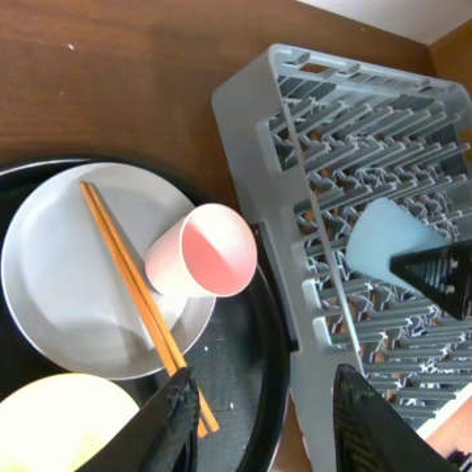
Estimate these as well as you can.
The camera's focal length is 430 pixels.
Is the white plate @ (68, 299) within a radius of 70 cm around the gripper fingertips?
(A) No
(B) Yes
(B)
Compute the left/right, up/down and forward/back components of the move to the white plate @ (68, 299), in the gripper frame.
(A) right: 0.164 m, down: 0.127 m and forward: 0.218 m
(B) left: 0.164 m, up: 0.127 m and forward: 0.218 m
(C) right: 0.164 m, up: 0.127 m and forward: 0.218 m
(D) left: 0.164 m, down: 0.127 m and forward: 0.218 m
(D)
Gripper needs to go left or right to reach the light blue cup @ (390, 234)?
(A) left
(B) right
(B)
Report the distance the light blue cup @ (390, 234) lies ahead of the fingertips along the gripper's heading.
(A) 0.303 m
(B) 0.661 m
(A)
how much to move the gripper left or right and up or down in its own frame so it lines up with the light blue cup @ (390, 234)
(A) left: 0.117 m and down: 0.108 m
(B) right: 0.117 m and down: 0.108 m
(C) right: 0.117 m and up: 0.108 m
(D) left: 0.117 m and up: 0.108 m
(B)
